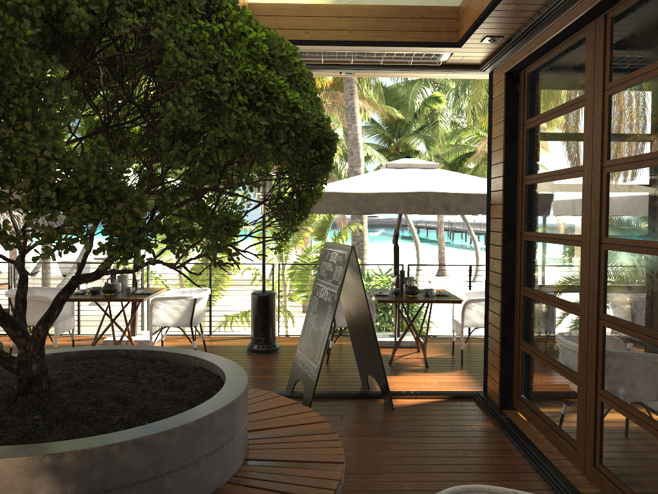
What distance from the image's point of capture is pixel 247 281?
32.4 metres

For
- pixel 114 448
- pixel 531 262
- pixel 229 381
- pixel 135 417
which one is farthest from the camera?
pixel 531 262

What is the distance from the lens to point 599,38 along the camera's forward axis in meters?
3.41

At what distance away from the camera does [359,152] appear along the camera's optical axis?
13.6 m

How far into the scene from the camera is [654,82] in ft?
9.47

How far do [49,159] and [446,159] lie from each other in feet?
123

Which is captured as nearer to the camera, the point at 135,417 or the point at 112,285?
the point at 135,417

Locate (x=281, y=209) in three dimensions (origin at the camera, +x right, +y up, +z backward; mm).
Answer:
(-177, 100, -2138)

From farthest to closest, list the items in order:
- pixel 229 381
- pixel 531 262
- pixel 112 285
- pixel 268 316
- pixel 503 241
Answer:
pixel 268 316 > pixel 112 285 > pixel 503 241 > pixel 531 262 > pixel 229 381

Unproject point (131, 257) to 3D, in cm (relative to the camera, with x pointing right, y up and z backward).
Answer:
(-59, -6, -170)

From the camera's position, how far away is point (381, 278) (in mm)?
12546

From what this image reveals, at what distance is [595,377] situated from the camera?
343cm

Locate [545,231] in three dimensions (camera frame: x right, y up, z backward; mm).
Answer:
(1612, 31, -4234)

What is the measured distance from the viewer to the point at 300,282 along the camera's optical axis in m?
13.4

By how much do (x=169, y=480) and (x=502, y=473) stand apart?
238cm

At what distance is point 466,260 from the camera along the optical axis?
53761 mm

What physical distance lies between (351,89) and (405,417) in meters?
10.3

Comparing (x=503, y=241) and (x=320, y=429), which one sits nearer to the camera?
(x=320, y=429)

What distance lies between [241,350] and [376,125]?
29246 mm

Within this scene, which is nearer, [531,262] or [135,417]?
[135,417]

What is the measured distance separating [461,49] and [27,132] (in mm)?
3877

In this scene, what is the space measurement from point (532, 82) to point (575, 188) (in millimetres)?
1182

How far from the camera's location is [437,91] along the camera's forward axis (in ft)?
113
